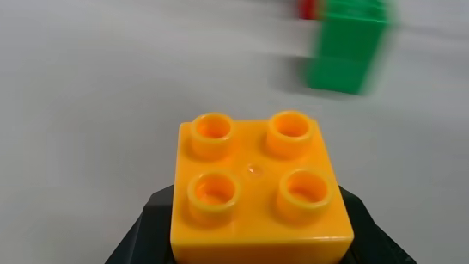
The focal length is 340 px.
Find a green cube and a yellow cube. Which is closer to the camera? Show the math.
Green cube: pixel (349, 39), depth ≈ 15.2 cm
Yellow cube: pixel (259, 209), depth ≈ 6.6 cm
Comparison: 6.6 < 15.2
Answer: yellow cube
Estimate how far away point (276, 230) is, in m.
0.06
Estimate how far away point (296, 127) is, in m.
0.08
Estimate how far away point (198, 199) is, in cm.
6.5
